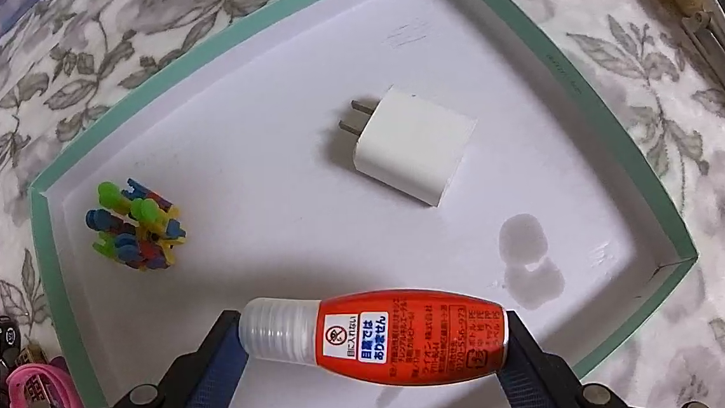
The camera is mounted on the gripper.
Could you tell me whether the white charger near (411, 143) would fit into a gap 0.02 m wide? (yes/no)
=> No.
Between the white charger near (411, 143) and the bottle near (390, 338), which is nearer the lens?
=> bottle
